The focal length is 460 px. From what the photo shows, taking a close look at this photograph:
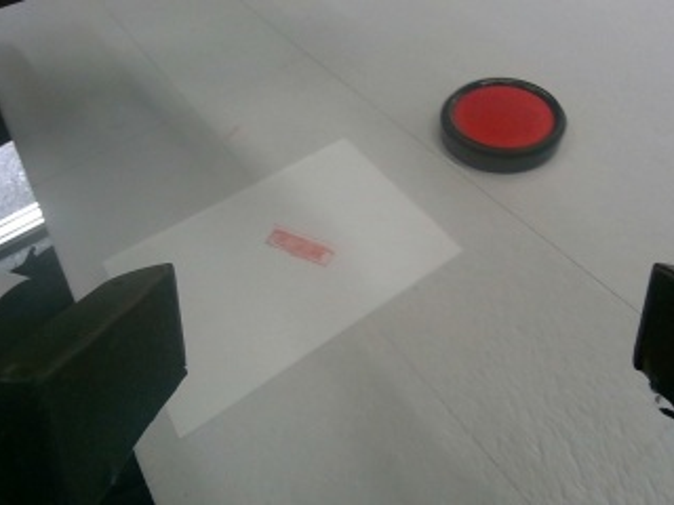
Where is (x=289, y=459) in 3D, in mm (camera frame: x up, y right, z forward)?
(-79, -18, 174)

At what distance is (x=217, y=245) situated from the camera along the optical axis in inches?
9.41

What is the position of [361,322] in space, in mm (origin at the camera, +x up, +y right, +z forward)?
(-31, 11, 203)

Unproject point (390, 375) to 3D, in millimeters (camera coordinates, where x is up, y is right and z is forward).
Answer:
(-51, 22, 187)

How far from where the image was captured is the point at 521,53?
302 millimetres

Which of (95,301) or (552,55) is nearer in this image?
(95,301)

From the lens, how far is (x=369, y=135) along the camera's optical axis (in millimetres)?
272

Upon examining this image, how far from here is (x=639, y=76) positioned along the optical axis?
0.274 meters

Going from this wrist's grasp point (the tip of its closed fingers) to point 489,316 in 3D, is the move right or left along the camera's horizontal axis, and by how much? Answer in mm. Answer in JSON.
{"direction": "right", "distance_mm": 51}

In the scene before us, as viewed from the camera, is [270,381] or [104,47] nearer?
[270,381]

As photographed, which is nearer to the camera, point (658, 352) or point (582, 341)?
point (658, 352)

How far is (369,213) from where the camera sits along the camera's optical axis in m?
0.238

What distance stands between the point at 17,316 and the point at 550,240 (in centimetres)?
27.8

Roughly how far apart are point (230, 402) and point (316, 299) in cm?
5.7

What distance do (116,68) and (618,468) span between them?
388mm

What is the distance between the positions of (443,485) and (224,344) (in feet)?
0.352

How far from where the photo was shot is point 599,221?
0.216 meters

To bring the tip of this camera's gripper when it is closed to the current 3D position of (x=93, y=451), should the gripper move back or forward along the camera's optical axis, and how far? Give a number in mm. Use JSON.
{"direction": "back", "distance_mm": 48}

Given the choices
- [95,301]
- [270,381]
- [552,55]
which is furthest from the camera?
[552,55]

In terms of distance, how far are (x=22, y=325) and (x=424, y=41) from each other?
0.998 ft

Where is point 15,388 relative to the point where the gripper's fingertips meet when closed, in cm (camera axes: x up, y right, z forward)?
(-0.9, -5.3, -5.7)

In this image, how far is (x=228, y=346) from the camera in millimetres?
205

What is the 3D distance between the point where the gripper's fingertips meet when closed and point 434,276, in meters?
0.104

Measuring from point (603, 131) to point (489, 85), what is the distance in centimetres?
7.0

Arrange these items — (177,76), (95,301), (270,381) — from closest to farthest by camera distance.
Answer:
1. (95,301)
2. (270,381)
3. (177,76)

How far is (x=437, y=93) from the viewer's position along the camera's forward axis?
0.287 m

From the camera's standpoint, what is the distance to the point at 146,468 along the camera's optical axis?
0.591 ft
